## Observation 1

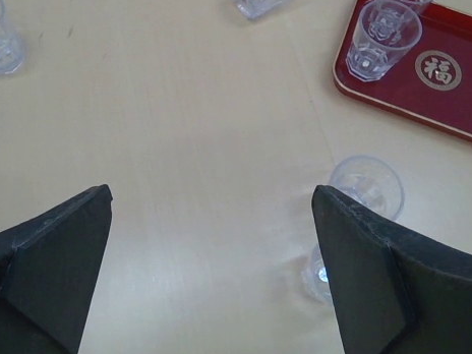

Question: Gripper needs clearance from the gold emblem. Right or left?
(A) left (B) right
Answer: (A)

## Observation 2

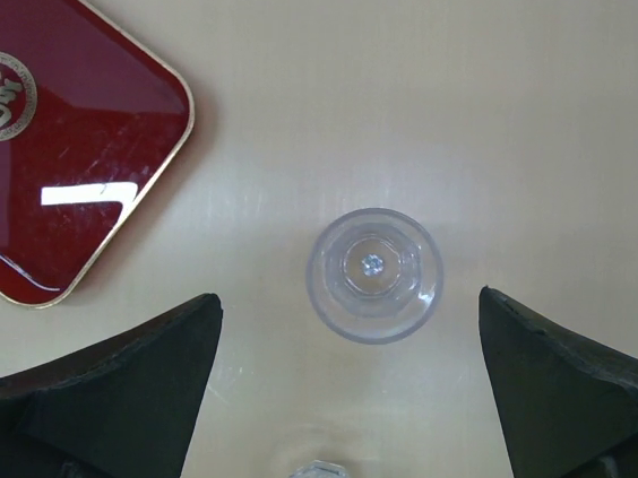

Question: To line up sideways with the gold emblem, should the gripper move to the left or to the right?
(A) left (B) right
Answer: (A)

